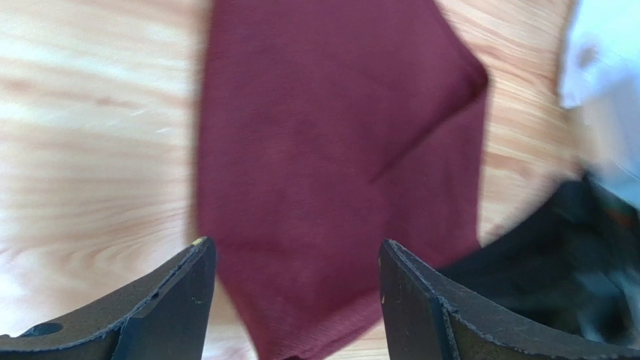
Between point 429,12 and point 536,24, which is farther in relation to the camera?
point 536,24

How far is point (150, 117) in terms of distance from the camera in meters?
0.229

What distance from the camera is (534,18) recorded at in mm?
455

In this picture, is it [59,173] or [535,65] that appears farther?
[535,65]

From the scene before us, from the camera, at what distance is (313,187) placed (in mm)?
284

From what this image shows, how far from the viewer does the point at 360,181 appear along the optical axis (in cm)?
30.7

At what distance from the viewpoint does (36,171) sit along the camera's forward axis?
0.197 m

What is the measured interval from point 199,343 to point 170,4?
7.65 inches

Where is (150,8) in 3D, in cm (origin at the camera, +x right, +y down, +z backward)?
(-9.3, -9.4, -23.4)

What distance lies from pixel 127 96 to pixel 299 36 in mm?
120

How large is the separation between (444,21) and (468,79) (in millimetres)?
53

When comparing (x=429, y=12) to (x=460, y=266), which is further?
(x=429, y=12)

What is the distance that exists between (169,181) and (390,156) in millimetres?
165

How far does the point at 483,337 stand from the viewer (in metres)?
0.071

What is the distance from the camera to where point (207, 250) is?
0.131 metres

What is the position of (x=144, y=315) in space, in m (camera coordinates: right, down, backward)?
(-0.034, 0.026, -0.080)

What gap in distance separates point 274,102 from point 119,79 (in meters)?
0.092

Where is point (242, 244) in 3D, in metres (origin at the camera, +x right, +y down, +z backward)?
(-0.046, 0.038, -0.252)

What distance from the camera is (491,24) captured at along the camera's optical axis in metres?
0.413

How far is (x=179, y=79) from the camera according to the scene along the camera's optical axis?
0.788 feet

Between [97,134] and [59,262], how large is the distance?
66mm

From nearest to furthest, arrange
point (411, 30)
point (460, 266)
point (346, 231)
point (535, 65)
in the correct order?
point (460, 266)
point (346, 231)
point (411, 30)
point (535, 65)

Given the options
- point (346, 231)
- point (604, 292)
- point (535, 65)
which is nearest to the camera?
point (604, 292)
